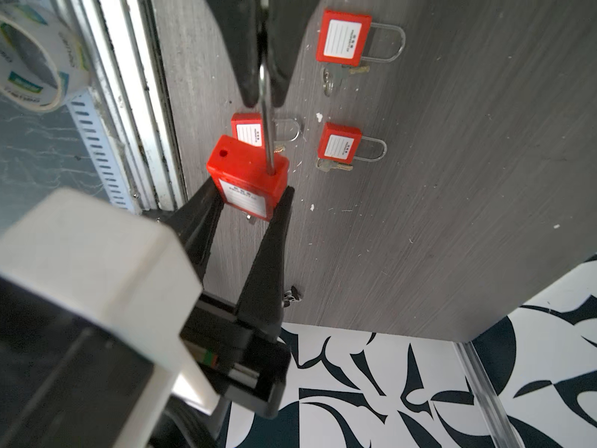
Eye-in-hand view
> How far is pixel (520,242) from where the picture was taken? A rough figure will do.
19 in.
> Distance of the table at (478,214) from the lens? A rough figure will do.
17 in.
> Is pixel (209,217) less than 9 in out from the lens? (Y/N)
Y.
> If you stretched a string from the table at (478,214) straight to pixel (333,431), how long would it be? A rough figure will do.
21 in.
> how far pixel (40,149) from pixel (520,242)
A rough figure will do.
31 in.
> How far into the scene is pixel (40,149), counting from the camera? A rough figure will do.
13 in.
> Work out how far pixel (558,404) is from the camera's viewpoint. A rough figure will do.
22 in.
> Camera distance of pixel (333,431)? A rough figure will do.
23 in.
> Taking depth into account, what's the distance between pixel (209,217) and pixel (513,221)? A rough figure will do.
20 in.
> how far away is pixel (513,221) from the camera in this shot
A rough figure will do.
18 in.
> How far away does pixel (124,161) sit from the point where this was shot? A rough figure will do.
14 in.
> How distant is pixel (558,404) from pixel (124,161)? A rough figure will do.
36 in.
